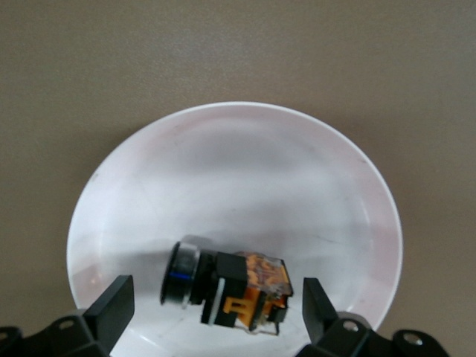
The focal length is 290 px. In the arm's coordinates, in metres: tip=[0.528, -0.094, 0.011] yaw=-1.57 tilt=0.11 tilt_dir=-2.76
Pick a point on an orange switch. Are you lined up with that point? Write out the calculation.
Orange switch: pixel (230, 290)
Going straight down, the gripper lands at: (220, 284)
Error right in the image ≈ 0.006 m
Error up in the image ≈ 0.010 m, after correcting for the viewing angle (in raw pixels, the point is below the landing spot)
Image right, in the arm's axes = (cos(yaw), sin(yaw)) = (cos(-1.57), sin(-1.57)) = (0.001, -1.000)
Image up, in the arm's axes = (-sin(yaw), cos(yaw)) = (1.000, 0.001)
Move = error right × image right + error up × image up = 0.006 × (0.001, -1.000) + 0.010 × (1.000, 0.001) = (0.010, -0.006) m
New position = tip + move = (0.528, -0.094) + (0.010, -0.006) = (0.538, -0.100) m
Length of the move = √(0.010² + (-0.006)²) = 0.012 m
Lined up (within 0.02 m)? 0.012 < 0.02, so yes
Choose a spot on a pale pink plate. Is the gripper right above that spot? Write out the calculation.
Pale pink plate: pixel (245, 178)
Going straight down, the gripper lands at: (220, 284)
Error right in the image ≈ 0.016 m
Error up in the image ≈ 0.058 m
Image right, in the arm's axes = (cos(yaw), sin(yaw)) = (cos(-1.57), sin(-1.57)) = (0.001, -1.000)
Image up, in the arm's axes = (-sin(yaw), cos(yaw)) = (1.000, 0.001)
Move = error right × image right + error up × image up = 0.016 × (0.001, -1.000) + 0.058 × (1.000, 0.001) = (0.058, -0.016) m
New position = tip + move = (0.528, -0.094) + (0.058, -0.016) = (0.586, -0.110) m
Length of the move = √(0.058² + (-0.016)²) = 0.060 m
Lined up (within 0.02 m)? 0.060 ≥ 0.02, so no
